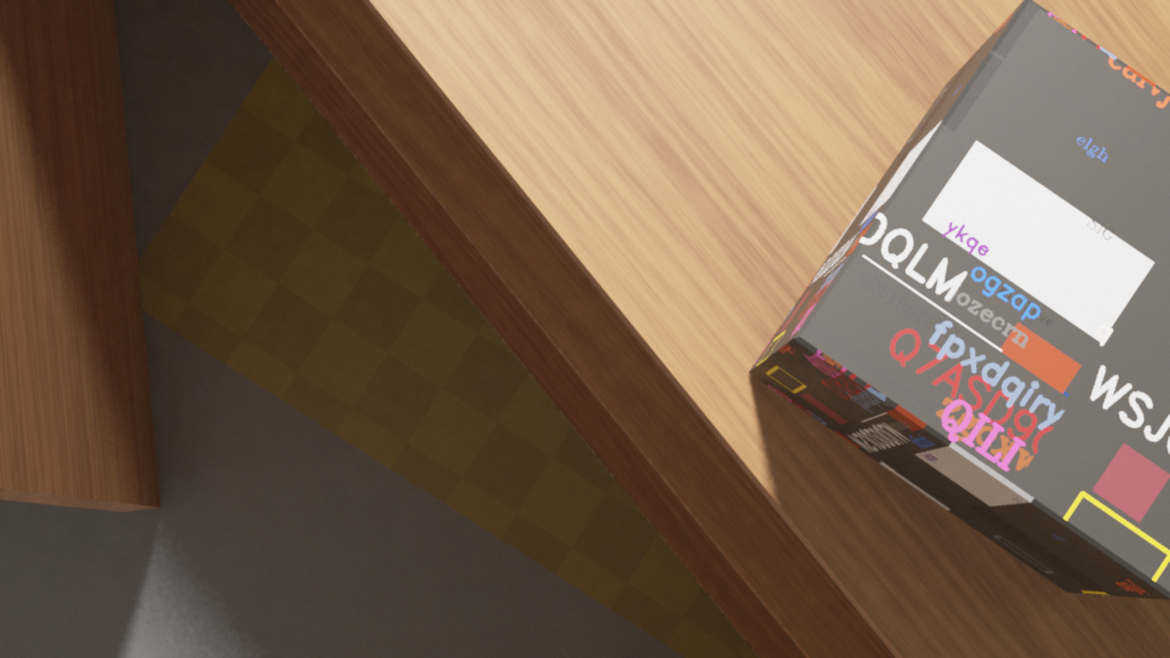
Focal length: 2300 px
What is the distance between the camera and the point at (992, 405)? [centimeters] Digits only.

37.8

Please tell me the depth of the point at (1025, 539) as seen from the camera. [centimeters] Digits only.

41.9

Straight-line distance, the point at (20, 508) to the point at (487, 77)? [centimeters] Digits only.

45.0

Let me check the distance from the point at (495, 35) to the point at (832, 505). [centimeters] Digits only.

11.4

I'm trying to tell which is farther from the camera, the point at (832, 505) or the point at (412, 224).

point at (412, 224)

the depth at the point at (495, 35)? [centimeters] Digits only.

45.6

